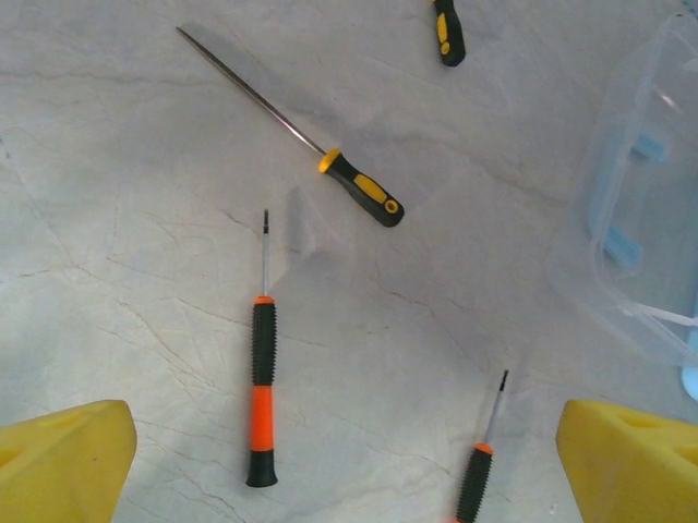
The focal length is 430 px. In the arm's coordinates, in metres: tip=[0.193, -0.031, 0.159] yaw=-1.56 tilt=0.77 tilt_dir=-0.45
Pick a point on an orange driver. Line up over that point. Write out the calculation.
Orange driver: at (262, 392)
Going straight down, the gripper lands at: (234, 386)
Gap right in the image: about 0.012 m
Gap up in the image: about -0.003 m
Image right, in the arm's axes = (cos(yaw), sin(yaw)) = (cos(-1.56), sin(-1.56)) = (0.011, -1.000)
Image up, in the arm's axes = (-sin(yaw), cos(yaw)) = (1.000, 0.011)
Move = gap right * image right + gap up * image up = 0.012 * (0.011, -1.000) + (-0.003) * (1.000, 0.011) = (-0.003, -0.012) m
New position = tip + move = (0.193, -0.031) + (-0.003, -0.012) = (0.190, -0.043) m
Distance to move = sqrt((-0.003)^2 + (-0.012)^2) = 0.012 m
Lined up already (within 0.02 m)? 0.012 < 0.02, so yes
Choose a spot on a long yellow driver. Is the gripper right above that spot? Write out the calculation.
Long yellow driver: at (360, 191)
Going straight down, the gripper lands at: (234, 386)
Gap right in the image: about 0.067 m
Gap up in the image: about 0.112 m
Image right, in the arm's axes = (cos(yaw), sin(yaw)) = (cos(-1.56), sin(-1.56)) = (0.011, -1.000)
Image up, in the arm's axes = (-sin(yaw), cos(yaw)) = (1.000, 0.011)
Move = gap right * image right + gap up * image up = 0.067 * (0.011, -1.000) + 0.112 * (1.000, 0.011) = (0.113, -0.066) m
New position = tip + move = (0.193, -0.031) + (0.113, -0.066) = (0.306, -0.097) m
Distance to move = sqrt(0.113^2 + (-0.066)^2) = 0.131 m
Lined up (within 0.02 m)? 0.131 >= 0.02, so no
